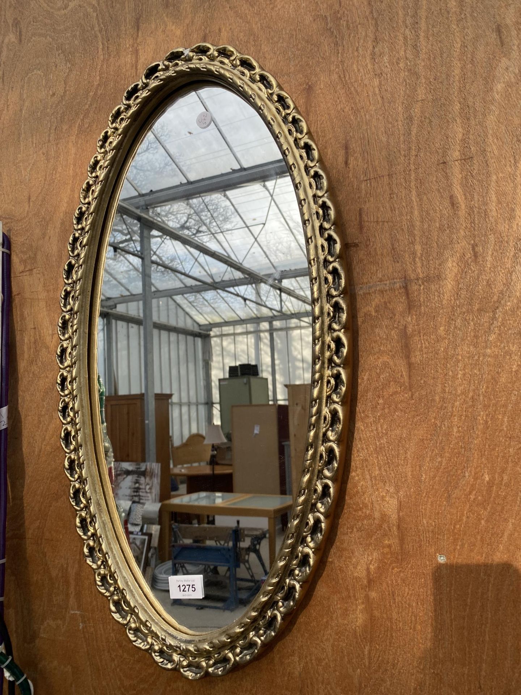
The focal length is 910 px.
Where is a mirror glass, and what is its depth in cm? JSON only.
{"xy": [206, 357], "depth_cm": 100.9}
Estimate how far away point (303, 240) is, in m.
0.978
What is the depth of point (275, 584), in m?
0.957
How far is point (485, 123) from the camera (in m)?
0.922
